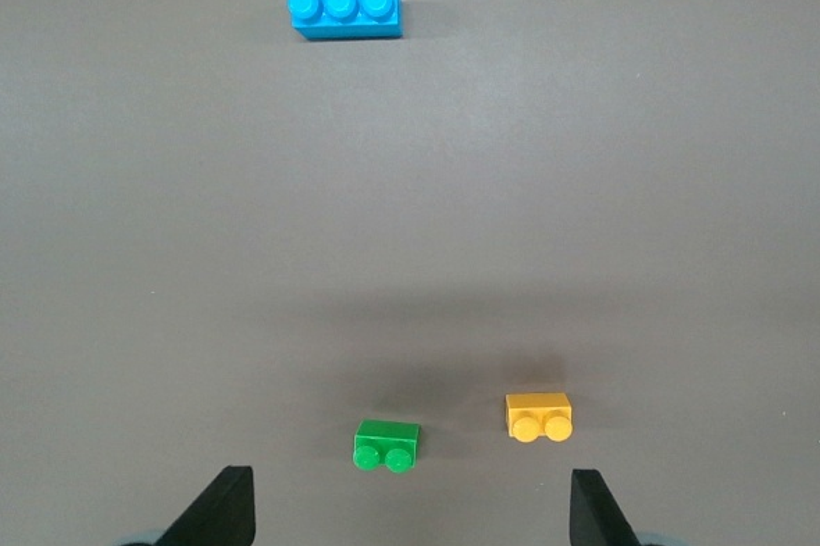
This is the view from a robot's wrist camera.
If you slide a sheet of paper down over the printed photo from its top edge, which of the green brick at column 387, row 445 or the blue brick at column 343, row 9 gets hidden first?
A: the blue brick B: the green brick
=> A
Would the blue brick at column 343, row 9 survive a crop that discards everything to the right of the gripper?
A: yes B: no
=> A
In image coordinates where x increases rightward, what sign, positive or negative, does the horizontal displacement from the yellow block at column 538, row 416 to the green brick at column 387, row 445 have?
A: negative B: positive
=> A
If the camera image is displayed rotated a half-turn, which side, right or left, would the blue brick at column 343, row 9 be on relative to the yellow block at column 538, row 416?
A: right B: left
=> A
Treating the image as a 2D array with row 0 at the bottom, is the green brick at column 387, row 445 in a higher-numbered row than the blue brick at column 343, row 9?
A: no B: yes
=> A
